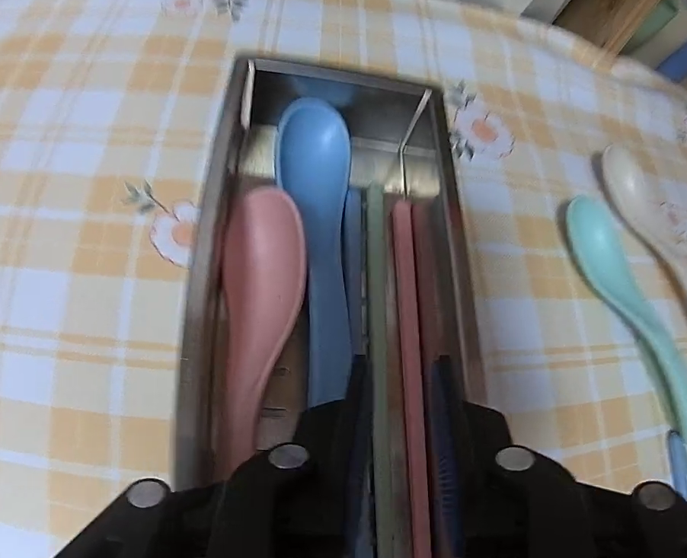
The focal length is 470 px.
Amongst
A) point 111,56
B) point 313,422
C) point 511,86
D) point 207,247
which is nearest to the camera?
point 313,422

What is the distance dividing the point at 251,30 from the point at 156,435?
230mm

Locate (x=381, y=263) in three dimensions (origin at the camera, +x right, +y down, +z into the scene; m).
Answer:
(0.016, -0.006, 0.197)

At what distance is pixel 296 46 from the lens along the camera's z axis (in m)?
0.256

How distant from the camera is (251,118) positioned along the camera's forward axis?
0.218 metres

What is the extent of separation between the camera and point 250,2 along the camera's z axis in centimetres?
26.6

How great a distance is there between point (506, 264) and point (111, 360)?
184 millimetres

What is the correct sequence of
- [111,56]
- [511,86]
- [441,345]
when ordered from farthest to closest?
1. [511,86]
2. [111,56]
3. [441,345]

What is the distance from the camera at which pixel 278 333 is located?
0.164 metres

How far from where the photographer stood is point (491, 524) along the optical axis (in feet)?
0.225

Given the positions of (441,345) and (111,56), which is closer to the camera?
(441,345)

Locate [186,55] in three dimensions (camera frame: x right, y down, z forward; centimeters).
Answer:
(-9.3, -12.4, 23.5)

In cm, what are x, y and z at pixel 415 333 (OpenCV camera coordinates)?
(2.8, 2.2, 18.4)

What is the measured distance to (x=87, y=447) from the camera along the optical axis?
147 millimetres

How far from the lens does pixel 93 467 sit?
14.5cm

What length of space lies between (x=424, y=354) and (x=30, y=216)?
184 millimetres

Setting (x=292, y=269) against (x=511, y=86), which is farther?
(x=511, y=86)

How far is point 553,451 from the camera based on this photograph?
7.28 inches

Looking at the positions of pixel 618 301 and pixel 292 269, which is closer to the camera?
pixel 292 269

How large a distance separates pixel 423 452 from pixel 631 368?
0.436ft

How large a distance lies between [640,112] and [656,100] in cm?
3.6

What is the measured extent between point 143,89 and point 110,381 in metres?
0.150

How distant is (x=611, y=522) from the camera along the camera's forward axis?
2.46 inches
